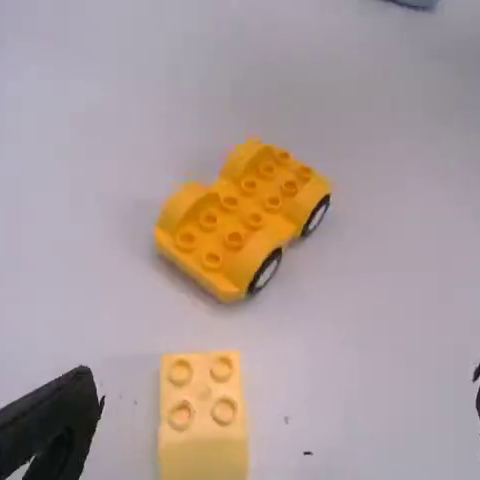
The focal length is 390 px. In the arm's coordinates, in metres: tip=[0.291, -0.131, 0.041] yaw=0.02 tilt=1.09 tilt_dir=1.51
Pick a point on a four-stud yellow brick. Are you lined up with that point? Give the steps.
Four-stud yellow brick: pixel (203, 414)
Spot straight below the gripper: (259, 443)
Error right in the picture ~ -0.024 m
Error up in the picture ~ 0.006 m
Picture right, in the arm's axes = (cos(yaw), sin(yaw)) = (cos(0.02), sin(0.02)) = (1.000, 0.020)
Picture up, in the arm's axes = (-sin(yaw), cos(yaw)) = (-0.020, 1.000)
Move = error right * picture right + error up * picture up = -0.024 * (1.000, 0.020) + 0.006 * (-0.020, 1.000) = (-0.024, 0.006) m
New position = tip + move = (0.291, -0.131) + (-0.024, 0.006) = (0.267, -0.125) m
Distance to move = sqrt((-0.024)**2 + 0.006**2) = 0.025 m
Lined up (within 0.02 m)? 0.025 >= 0.02, so no
